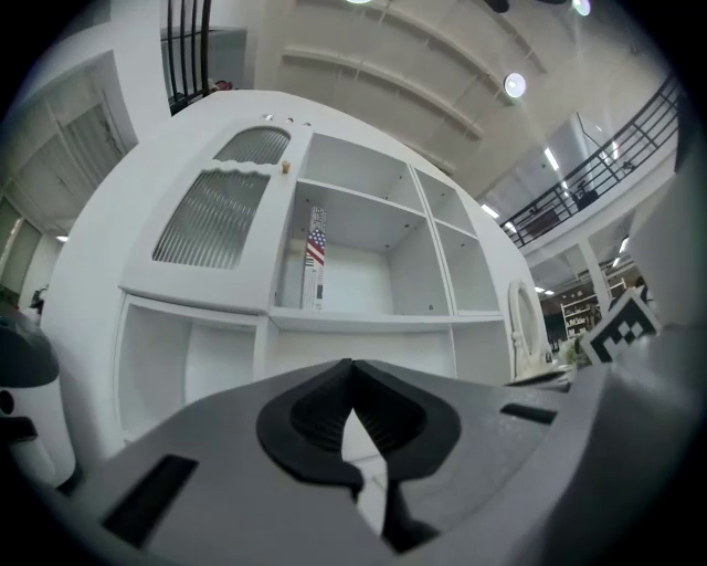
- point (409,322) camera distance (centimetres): 32
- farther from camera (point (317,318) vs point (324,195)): point (324,195)
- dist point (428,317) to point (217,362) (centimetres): 53
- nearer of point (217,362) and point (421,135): point (217,362)
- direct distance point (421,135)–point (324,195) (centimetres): 545
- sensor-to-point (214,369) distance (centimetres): 33
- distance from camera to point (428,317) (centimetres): 33
